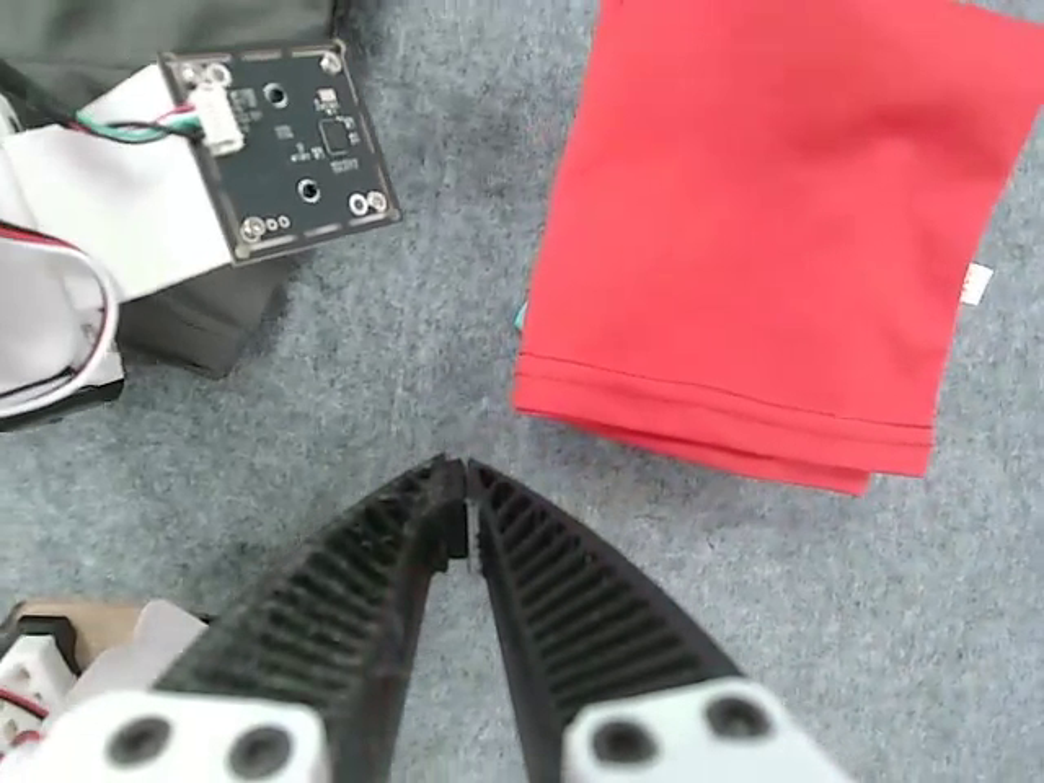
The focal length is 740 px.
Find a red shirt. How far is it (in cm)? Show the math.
Location: (767, 245)
Opposite edges: (562, 163), (968, 268)
Apparent size = sqrt((968 - 562)**2 + (268 - 163)**2) = 419 px
True size ~ 14.4 cm
Distance = focal length * true size / apparent size = 740 * 14.4 / 419 = 25.4 cm
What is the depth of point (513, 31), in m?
0.29
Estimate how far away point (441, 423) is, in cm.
28.6
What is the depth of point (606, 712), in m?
0.08
